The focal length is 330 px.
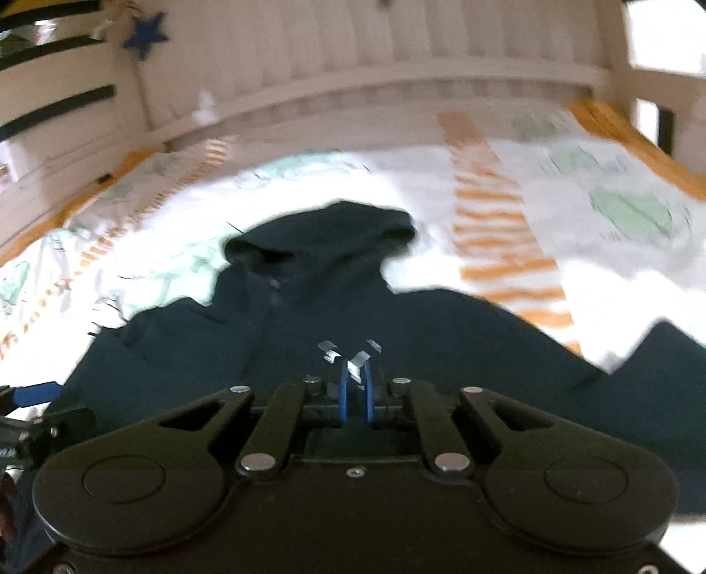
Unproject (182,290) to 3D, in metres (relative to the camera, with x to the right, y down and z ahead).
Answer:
(-0.231, -0.002, 0.390)

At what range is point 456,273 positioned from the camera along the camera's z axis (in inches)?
12.62

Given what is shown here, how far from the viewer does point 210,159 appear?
1.039 m

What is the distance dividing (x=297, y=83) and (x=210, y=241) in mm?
762

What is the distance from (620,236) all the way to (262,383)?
41.6cm

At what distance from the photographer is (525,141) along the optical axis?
2.131 ft

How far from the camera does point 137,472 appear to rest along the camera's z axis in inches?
1.77

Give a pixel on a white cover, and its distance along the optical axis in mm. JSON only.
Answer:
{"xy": [595, 207], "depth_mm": 363}

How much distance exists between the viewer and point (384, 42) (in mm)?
846

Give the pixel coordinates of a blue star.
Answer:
(146,32)

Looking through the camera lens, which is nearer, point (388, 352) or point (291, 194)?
point (388, 352)

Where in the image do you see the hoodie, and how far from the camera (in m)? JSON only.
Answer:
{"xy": [397, 335], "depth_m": 0.246}

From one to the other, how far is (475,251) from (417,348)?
0.541 feet

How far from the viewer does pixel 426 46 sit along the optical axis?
827mm

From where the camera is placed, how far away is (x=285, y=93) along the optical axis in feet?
3.222

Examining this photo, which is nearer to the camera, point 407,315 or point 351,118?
point 407,315

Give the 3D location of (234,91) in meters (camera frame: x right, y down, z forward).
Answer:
(-0.474, -0.764, 1.021)

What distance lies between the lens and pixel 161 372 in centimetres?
25.6

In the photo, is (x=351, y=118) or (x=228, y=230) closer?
(x=228, y=230)

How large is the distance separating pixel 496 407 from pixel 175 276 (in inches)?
18.63
